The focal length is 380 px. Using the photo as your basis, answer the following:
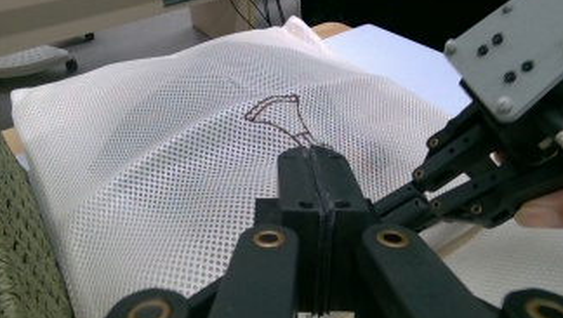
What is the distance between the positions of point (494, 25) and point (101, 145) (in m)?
0.31

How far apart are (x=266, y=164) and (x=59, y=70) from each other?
1780 mm

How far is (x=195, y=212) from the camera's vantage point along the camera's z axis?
251 millimetres

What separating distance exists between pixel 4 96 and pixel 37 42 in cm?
47.2

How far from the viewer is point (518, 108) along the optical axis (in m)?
0.15

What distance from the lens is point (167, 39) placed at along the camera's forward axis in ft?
6.42

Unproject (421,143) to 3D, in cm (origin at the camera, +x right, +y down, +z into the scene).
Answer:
(12.9, -1.5, 35.2)

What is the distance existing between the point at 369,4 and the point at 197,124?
1379 mm

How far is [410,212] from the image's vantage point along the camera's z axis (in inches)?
9.01

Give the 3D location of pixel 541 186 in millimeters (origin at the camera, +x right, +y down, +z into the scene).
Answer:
(125, 13, 185)

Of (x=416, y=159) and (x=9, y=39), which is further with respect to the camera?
(x=9, y=39)

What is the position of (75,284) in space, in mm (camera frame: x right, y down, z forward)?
(-136, 83, 244)

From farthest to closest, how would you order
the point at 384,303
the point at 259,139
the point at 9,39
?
the point at 9,39
the point at 259,139
the point at 384,303

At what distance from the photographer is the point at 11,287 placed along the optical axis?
14.1cm

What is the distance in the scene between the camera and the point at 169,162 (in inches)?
11.00

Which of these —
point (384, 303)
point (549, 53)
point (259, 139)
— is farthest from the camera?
point (259, 139)

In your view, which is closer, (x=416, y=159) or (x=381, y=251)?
(x=381, y=251)

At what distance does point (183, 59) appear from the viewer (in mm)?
414

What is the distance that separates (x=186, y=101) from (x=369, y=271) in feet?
0.96

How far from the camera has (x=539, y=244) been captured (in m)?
0.29

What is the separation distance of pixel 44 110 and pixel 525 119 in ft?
1.33

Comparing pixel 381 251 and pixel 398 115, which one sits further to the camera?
pixel 398 115

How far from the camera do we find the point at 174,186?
10.62 inches
